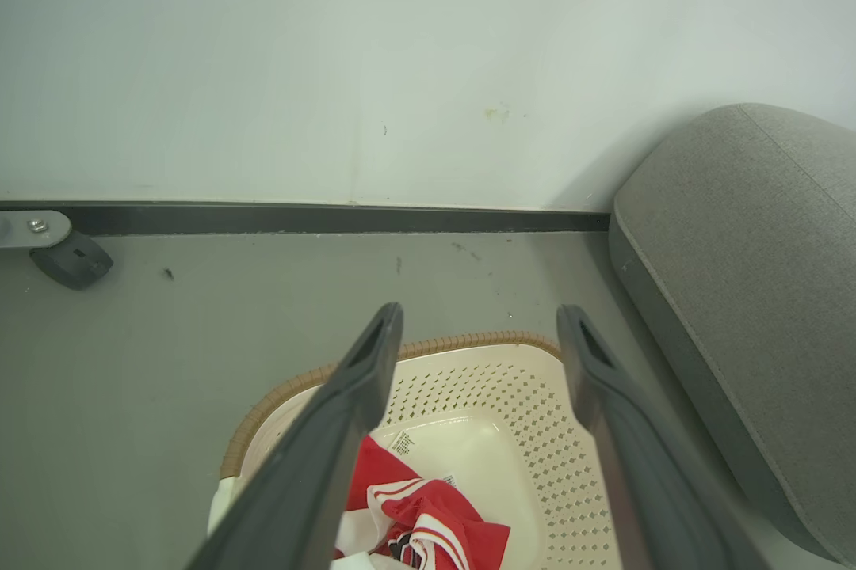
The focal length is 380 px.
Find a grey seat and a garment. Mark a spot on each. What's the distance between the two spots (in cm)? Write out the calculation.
Grey seat: at (793, 266), depth ≈ 41.0 cm
Garment: at (413, 521), depth ≈ 30.6 cm
Gap across the image ≈ 45.3 cm
Depth gap = 41.0 − 30.6 = 10.4 cm
Distance = √(gap across the image² + depth gap²) = √(45.3² + 10.4²) = 46.5 cm
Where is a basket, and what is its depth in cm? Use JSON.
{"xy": [480, 424], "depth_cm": 45.7}
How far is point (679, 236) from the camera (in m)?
0.515
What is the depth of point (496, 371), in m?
0.403
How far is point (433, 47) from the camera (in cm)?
36.7
